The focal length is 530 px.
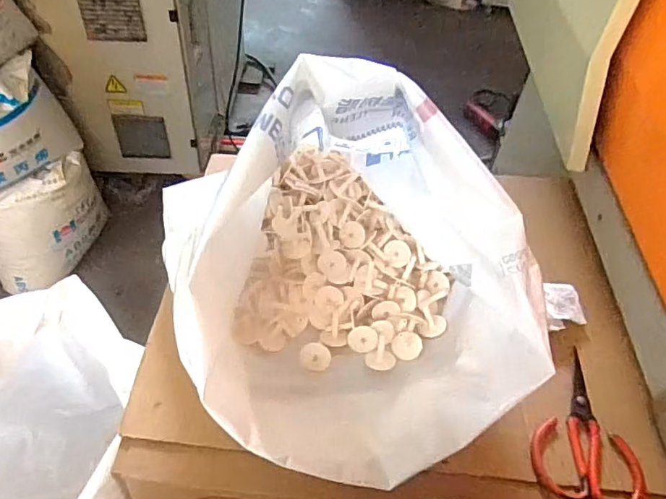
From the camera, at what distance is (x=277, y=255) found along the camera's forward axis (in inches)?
25.19

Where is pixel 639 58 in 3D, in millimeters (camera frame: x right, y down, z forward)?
(331, -207, 602)

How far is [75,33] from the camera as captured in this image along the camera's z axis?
1.107 meters

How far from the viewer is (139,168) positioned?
1490 millimetres

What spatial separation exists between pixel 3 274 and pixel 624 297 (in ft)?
4.653

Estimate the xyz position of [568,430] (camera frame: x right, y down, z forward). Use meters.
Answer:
(0.258, 0.200, 0.604)

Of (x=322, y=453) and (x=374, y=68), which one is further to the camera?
(x=322, y=453)

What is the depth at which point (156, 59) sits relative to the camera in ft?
3.963

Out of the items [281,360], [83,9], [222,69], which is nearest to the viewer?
[281,360]

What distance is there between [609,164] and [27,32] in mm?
1092

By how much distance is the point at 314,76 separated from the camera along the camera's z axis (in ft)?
1.517

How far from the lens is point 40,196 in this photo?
1231 mm

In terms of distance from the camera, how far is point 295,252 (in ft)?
2.099

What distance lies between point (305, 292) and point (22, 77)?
778 millimetres

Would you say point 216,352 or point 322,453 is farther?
point 322,453

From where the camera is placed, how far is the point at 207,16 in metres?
1.330

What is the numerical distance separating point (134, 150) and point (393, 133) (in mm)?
1045

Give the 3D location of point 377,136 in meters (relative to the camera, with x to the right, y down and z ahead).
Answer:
(0.047, -0.122, 0.581)

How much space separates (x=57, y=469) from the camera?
0.969 meters

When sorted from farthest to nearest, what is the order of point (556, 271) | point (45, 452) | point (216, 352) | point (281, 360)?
point (45, 452), point (556, 271), point (281, 360), point (216, 352)

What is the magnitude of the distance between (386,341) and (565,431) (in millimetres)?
215

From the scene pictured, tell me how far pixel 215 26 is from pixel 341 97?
3.660 ft

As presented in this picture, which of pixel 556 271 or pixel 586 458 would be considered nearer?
pixel 586 458
